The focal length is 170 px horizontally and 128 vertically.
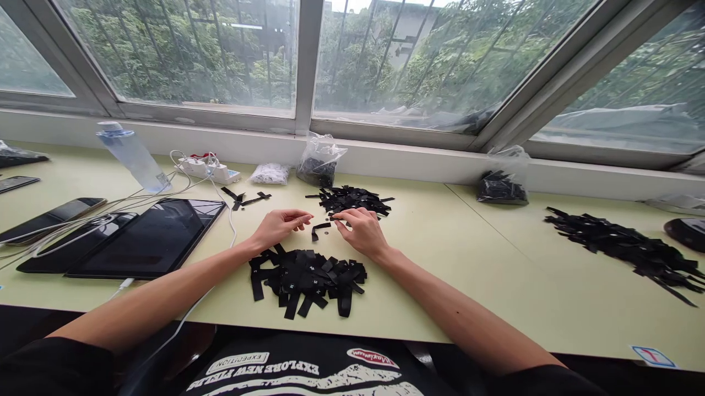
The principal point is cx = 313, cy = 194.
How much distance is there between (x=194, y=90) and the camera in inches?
139.93

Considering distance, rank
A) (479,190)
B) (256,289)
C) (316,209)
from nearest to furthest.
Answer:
(256,289)
(316,209)
(479,190)

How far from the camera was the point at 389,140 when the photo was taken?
68.2 centimetres

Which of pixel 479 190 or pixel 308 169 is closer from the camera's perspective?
pixel 308 169

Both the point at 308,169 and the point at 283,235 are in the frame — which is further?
the point at 308,169

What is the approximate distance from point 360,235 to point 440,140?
63.8 centimetres

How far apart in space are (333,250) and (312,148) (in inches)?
13.44

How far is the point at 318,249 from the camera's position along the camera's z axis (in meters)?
0.37

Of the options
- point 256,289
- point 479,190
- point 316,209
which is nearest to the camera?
point 256,289

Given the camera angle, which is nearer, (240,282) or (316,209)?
(240,282)

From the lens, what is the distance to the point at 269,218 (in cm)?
33.6

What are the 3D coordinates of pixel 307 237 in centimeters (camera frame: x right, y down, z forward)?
(-1.3, 12.9, 39.0)

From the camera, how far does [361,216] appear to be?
357 millimetres

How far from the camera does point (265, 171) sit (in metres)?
0.56

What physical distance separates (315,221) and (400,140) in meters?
0.56

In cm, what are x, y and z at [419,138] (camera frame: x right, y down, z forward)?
(41.0, -28.4, 66.6)

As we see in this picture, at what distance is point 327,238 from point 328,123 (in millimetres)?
539

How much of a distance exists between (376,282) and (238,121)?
0.74 meters

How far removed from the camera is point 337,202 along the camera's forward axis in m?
0.50

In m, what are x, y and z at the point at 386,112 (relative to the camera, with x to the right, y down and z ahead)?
(0.360, -0.530, 0.842)

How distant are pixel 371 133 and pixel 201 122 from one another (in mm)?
633

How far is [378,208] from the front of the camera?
48.7cm

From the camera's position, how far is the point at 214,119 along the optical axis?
623 mm
